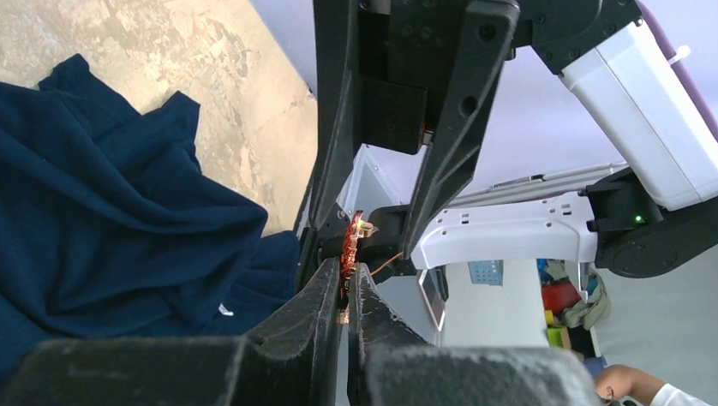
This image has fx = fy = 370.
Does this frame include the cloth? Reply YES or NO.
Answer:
YES
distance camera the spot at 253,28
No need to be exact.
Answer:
50 cm
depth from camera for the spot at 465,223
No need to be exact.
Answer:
43 cm
